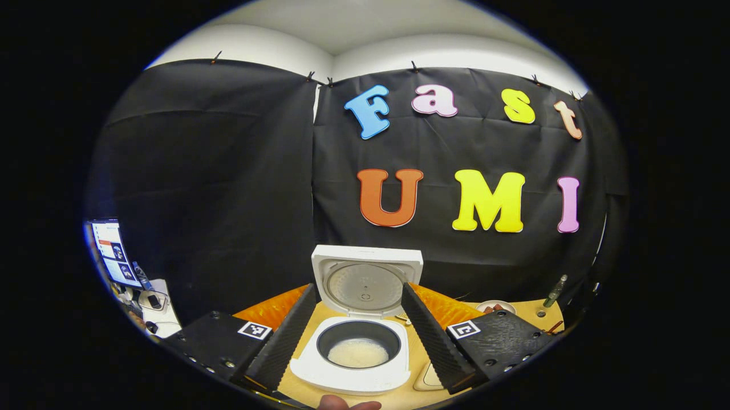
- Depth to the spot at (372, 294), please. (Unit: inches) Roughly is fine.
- 15 in
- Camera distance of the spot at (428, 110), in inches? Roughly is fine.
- 28 in
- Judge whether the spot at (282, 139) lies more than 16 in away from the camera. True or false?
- True
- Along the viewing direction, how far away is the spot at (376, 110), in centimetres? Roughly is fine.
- 81 cm
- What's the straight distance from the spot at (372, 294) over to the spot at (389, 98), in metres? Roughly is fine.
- 0.95 m
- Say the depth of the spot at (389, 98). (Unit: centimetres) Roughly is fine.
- 77 cm
